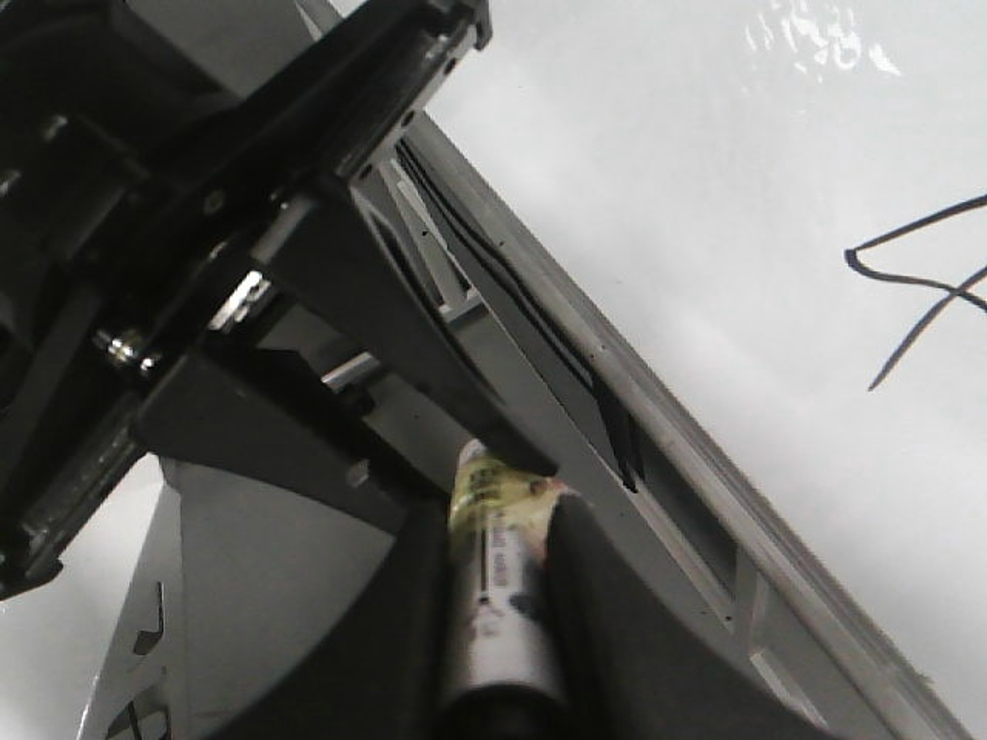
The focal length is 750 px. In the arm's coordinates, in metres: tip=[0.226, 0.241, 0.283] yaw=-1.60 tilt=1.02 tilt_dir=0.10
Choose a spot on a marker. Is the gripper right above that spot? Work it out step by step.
Marker: pixel (501, 586)
Where the gripper would land: (504, 559)
Offset right in the image ≈ 0.004 m
Offset up in the image ≈ -0.012 m
Image right, in the arm's axes = (cos(yaw), sin(yaw)) = (cos(-1.60), sin(-1.60)) = (-0.029, -1.000)
Image up, in the arm's axes = (-sin(yaw), cos(yaw)) = (1.000, -0.029)
Move = offset right × image right + offset up × image up = 0.004 × (-0.029, -1.000) + (-0.012) × (1.000, -0.029) = (-0.012, -0.004) m
New position = tip + move = (0.226, 0.241) + (-0.012, -0.004) = (0.214, 0.237) m
Distance to move = √((-0.012)² + (-0.004)²) = 0.013 m
Lined up (within 0.02 m)? 0.013 < 0.02, so yes
